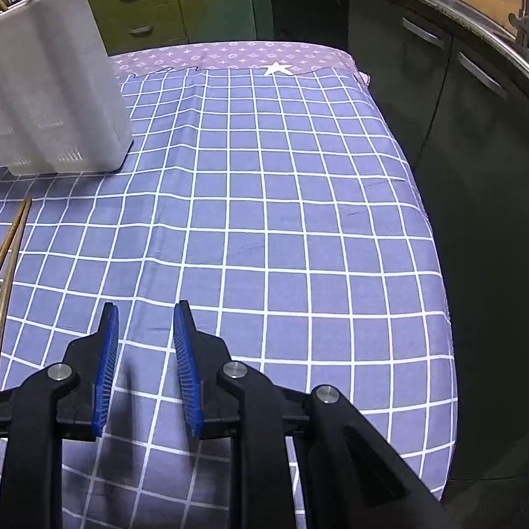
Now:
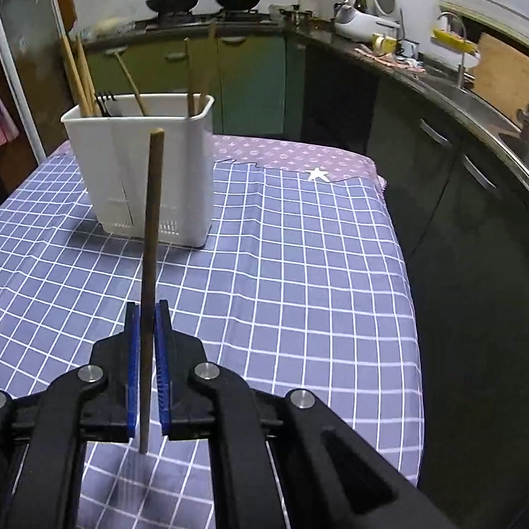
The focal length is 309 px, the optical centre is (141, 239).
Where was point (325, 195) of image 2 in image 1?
[287, 89]
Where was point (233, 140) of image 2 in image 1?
[172, 49]
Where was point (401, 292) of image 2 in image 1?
[410, 202]
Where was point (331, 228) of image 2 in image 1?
[298, 125]
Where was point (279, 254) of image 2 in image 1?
[224, 163]
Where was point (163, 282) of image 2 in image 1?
[67, 221]
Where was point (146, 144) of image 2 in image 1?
[1, 53]
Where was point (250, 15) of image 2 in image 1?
out of view
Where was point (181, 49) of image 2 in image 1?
out of view
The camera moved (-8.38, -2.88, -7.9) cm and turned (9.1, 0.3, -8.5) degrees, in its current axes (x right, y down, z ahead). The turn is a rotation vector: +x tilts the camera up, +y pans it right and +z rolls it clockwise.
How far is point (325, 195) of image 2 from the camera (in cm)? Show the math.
Match in image 1: (287, 89)
Lens distortion: too large to triangulate
Depth by eye: about 37.2 cm
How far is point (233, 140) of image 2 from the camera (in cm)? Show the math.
Match in image 1: (172, 49)
Lens distortion: too large to triangulate
Depth by eye: about 50.9 cm
